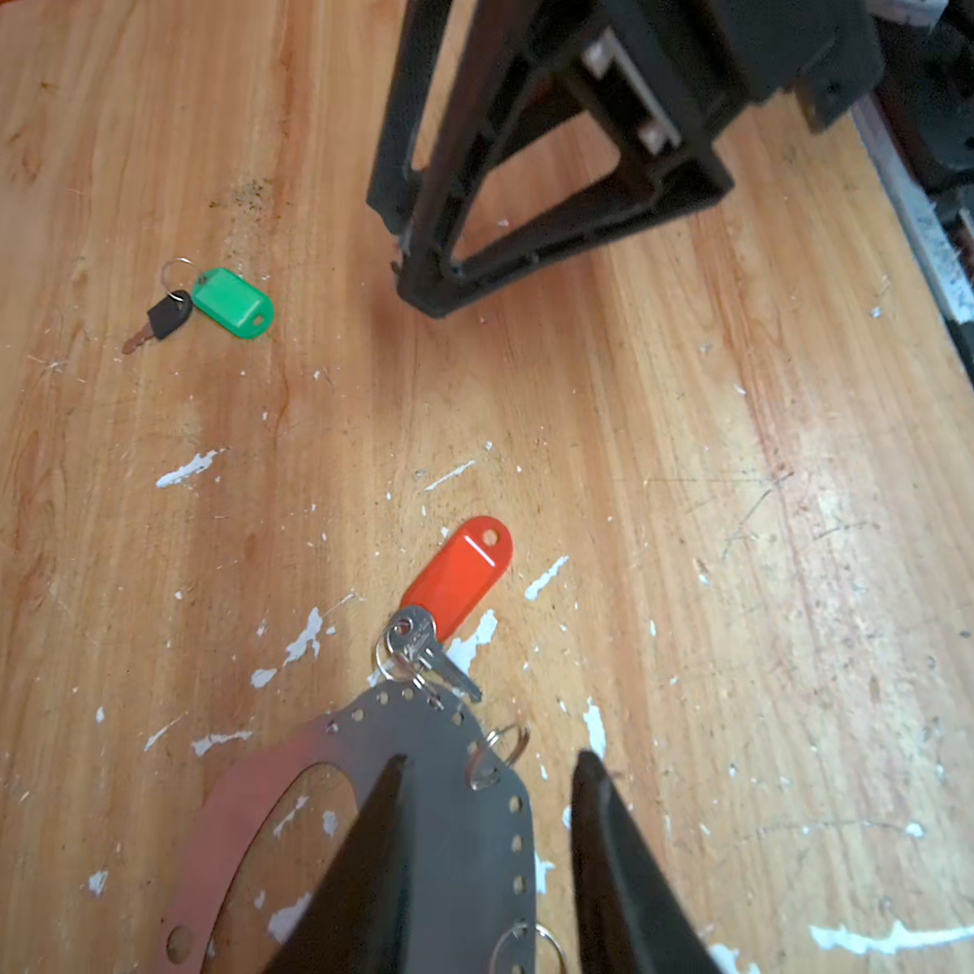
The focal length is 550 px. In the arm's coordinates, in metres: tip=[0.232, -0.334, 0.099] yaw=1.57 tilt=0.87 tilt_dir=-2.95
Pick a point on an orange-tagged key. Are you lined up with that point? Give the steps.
Orange-tagged key: pixel (460, 573)
Where the gripper would land if lowered straight down: (546, 746)
Error right in the picture ≈ -0.027 m
Error up in the picture ≈ 0.051 m
Picture right, in the arm's axes = (cos(yaw), sin(yaw)) = (cos(1.57), sin(1.57)) = (0.001, 1.000)
Picture up, in the arm's axes = (-sin(yaw), cos(yaw)) = (-1.000, 0.001)
Move = error right * picture right + error up * picture up = -0.027 * (0.001, 1.000) + 0.051 * (-1.000, 0.001) = (-0.051, -0.027) m
New position = tip + move = (0.232, -0.334) + (-0.051, -0.027) = (0.181, -0.361) m
Length of the move = sqrt((-0.051)^2 + (-0.027)^2) = 0.058 m
Lined up (within 0.02 m)? 0.058 >= 0.02, so no
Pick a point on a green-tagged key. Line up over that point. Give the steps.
Green-tagged key: pixel (231, 301)
Where the gripper would land if lowered straight down: (546, 746)
Error right in the picture ≈ -0.137 m
Error up in the picture ≈ 0.174 m
Picture right, in the arm's axes = (cos(yaw), sin(yaw)) = (cos(1.57), sin(1.57)) = (0.001, 1.000)
Picture up, in the arm's axes = (-sin(yaw), cos(yaw)) = (-1.000, 0.001)
Move = error right * picture right + error up * picture up = -0.137 * (0.001, 1.000) + 0.174 * (-1.000, 0.001) = (-0.174, -0.137) m
New position = tip + move = (0.232, -0.334) + (-0.174, -0.137) = (0.058, -0.471) m
Length of the move = sqrt((-0.174)^2 + (-0.137)^2) = 0.221 m
Lined up already (within 0.02 m)? 0.221 >= 0.02, so no
